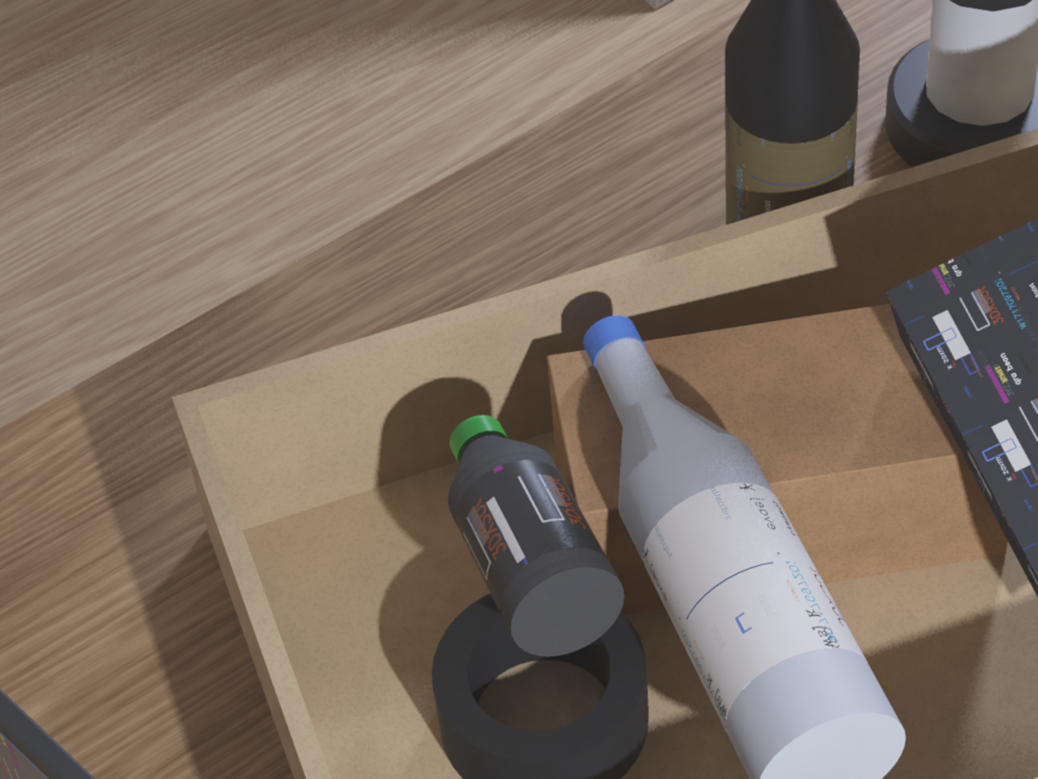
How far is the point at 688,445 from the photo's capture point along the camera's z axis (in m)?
1.30

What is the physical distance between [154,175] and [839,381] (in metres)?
1.54

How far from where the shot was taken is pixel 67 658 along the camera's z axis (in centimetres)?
143.7

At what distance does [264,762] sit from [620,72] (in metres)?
1.60

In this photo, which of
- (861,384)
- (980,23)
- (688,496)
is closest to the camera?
(688,496)

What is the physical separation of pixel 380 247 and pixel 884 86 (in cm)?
35.2

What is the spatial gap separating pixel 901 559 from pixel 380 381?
30.7 cm

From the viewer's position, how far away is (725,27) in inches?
68.22

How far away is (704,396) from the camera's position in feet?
4.58

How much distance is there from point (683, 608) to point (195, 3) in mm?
1867

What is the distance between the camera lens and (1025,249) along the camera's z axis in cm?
133.7

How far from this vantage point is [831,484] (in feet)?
4.47

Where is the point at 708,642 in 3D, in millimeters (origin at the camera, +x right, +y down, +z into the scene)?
(92, 123, 1242)

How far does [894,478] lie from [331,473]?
0.33 meters

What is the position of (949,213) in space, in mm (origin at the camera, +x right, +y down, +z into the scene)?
(251, -103, 1494)

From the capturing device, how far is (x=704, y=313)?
148.4cm

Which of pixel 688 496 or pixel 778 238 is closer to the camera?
pixel 688 496

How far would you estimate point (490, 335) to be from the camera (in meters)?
1.43

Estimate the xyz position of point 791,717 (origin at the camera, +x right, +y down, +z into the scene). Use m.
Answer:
(0.127, 0.153, 1.192)

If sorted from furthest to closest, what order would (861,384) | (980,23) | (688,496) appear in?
(980,23) > (861,384) > (688,496)

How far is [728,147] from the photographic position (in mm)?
1488

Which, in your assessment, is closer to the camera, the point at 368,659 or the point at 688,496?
the point at 688,496
